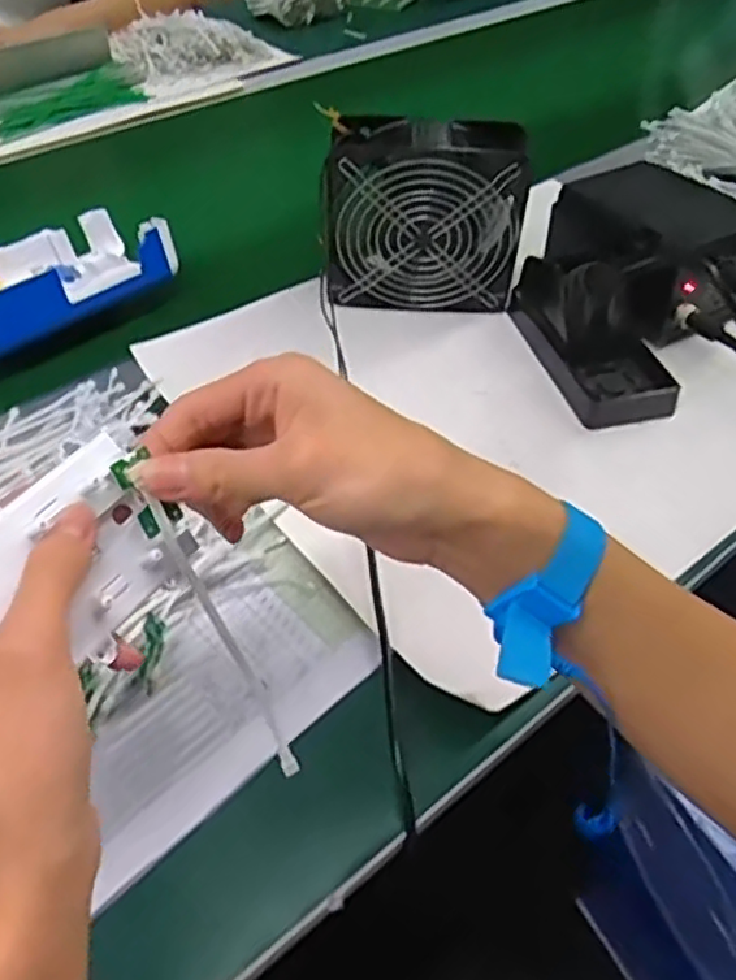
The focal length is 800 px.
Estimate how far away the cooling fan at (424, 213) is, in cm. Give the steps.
Endpoints: (322, 210), (525, 210)
True span ~ 16.6 cm
Span in the image = 525 - 322 = 203 px
Depth = focal length * true span / span in the image = 800 * 16.6 / 203 = 65.4 cm
